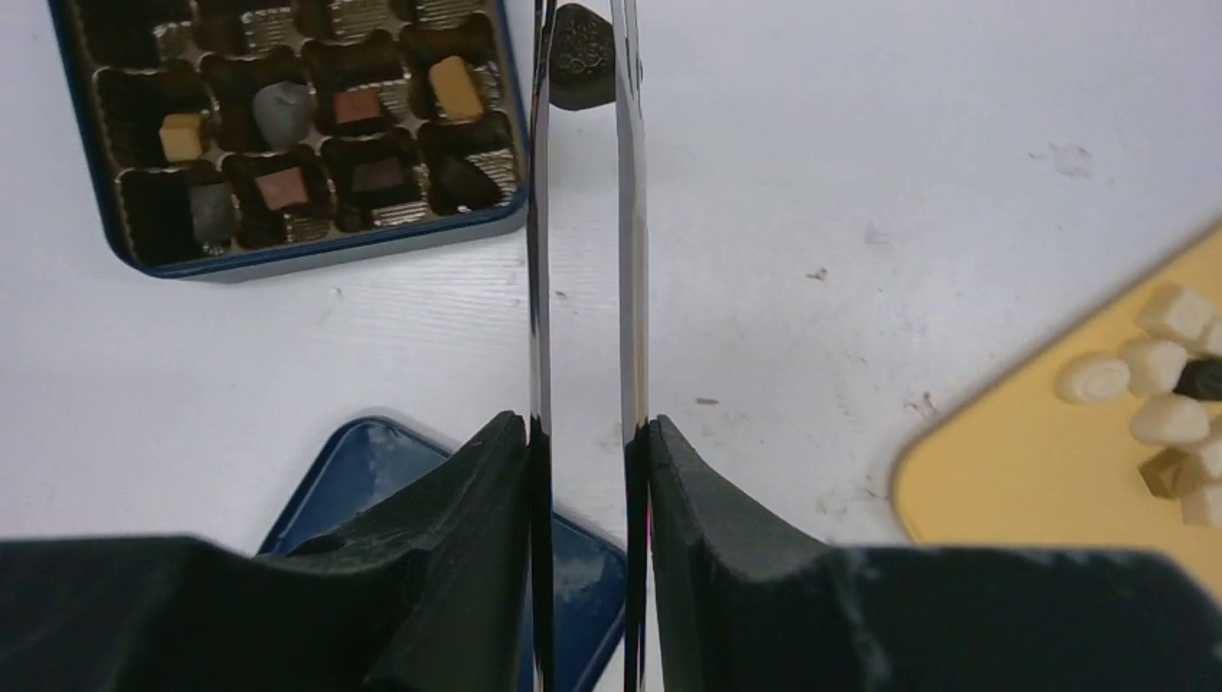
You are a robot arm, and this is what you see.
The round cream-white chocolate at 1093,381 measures 3.7 centimetres across.
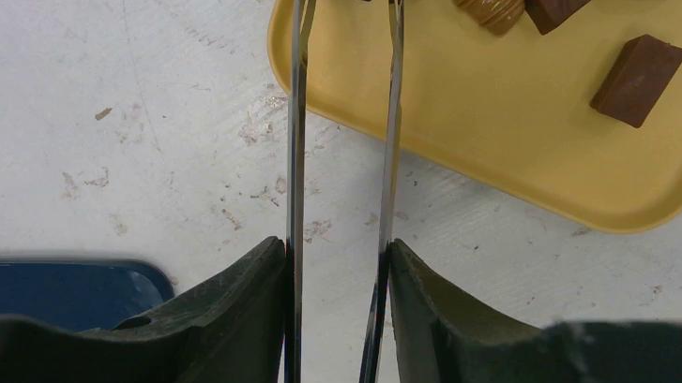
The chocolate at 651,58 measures 2.4 centimetres across.
